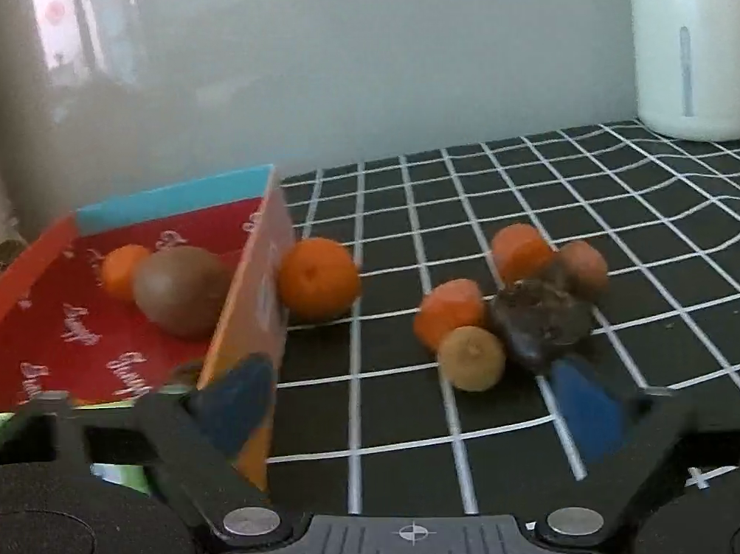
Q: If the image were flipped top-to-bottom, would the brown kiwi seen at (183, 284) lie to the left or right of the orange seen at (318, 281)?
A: left
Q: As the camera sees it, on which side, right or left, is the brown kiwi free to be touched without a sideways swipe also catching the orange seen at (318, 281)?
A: left
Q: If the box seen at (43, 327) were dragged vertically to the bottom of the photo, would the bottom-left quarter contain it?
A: yes
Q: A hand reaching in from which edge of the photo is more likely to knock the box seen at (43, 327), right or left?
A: left
